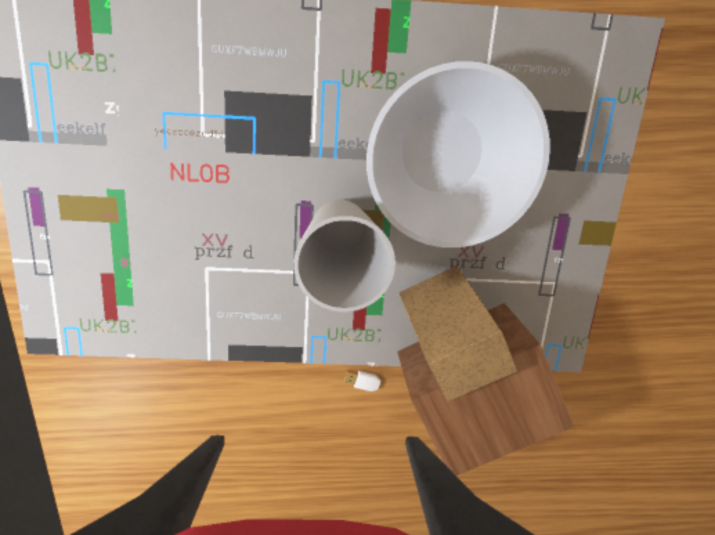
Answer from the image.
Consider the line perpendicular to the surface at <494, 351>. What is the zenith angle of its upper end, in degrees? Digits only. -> 11
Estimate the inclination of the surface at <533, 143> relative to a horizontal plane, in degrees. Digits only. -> 68
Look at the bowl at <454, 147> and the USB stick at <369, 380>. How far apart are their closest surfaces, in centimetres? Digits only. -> 16.7
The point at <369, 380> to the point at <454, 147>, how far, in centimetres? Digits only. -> 24.6
